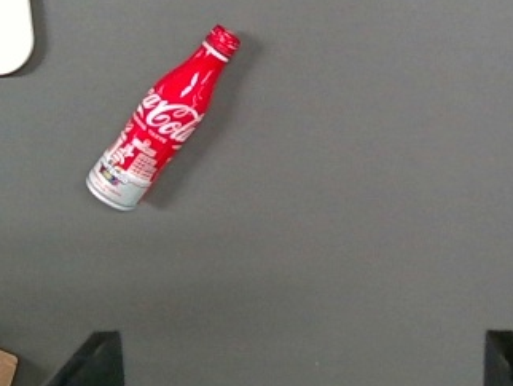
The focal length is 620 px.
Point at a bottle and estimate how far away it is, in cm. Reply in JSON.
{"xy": [166, 115], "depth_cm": 53.2}
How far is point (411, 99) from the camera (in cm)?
57.9
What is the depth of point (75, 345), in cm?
60.8
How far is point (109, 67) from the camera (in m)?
0.57
